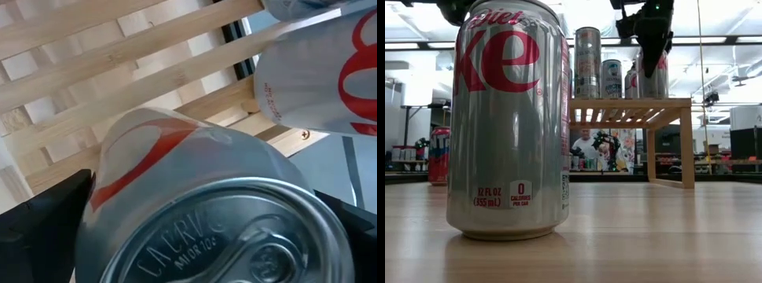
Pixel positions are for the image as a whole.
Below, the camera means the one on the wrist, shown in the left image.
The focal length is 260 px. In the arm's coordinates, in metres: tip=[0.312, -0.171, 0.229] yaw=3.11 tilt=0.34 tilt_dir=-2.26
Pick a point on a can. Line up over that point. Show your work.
Can: pixel (205, 181)
Where the gripper would land: (180, 182)
Gap right in the image ≈ -0.008 m, ignoring height (the point only appears right of the landing spot because of the viewpoint)
Gap up in the image ≈ 0.013 m
Image right, in the arm's axes = (cos(yaw), sin(yaw)) = (cos(3.11), sin(3.11)) = (-1.000, 0.032)
Image up, in the arm's axes = (-sin(yaw), cos(yaw)) = (-0.032, -1.000)
Move = gap right × image right + gap up × image up = -0.008 × (-1.000, 0.032) + 0.013 × (-0.032, -1.000) = (0.008, -0.013) m
Goal = tip + move = (0.312, -0.171) + (0.008, -0.013) = (0.320, -0.184) m
Distance to move = √(0.008² + (-0.013)²) = 0.015 m
Lined up to begin with (within 0.02 m)? 0.015 < 0.02, so yes
